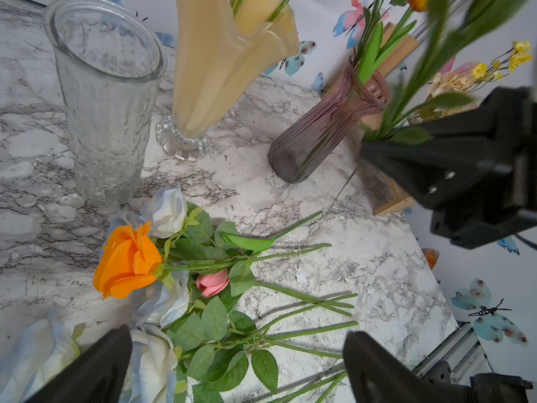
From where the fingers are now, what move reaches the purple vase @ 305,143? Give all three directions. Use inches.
right by 4.7 in, up by 0.1 in, forward by 13.5 in
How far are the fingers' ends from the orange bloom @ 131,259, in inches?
roughly 4.6 in
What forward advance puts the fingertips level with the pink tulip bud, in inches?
roughly 5.3 in
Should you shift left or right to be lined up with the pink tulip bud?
left
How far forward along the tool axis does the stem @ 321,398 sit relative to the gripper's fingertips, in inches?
roughly 4.4 in
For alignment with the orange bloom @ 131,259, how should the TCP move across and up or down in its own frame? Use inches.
left by 3.2 in, down by 1.0 in
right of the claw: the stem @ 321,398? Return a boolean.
true
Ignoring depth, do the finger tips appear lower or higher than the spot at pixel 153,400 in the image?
higher
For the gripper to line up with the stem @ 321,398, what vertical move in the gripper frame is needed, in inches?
down by 10.7 in
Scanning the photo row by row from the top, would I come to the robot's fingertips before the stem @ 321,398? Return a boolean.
true
